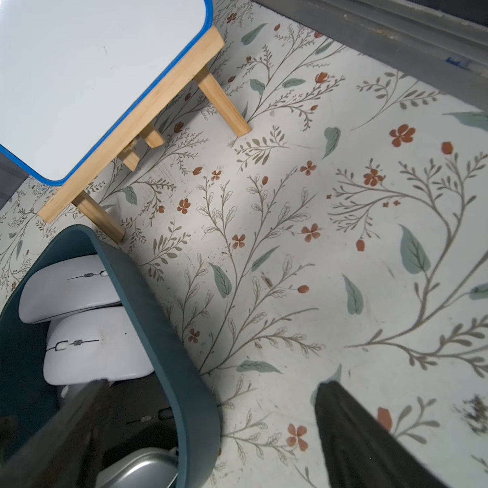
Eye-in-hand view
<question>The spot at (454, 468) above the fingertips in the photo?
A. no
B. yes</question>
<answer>A. no</answer>
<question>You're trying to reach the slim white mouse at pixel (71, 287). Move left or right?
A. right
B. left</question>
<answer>B. left</answer>
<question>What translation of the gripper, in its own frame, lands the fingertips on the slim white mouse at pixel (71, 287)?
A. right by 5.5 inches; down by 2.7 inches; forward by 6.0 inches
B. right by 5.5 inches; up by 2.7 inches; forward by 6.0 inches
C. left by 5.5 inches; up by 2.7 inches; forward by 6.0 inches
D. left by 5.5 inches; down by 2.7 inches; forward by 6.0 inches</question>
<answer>D. left by 5.5 inches; down by 2.7 inches; forward by 6.0 inches</answer>
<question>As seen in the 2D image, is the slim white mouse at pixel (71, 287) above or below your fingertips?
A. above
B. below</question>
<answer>A. above</answer>
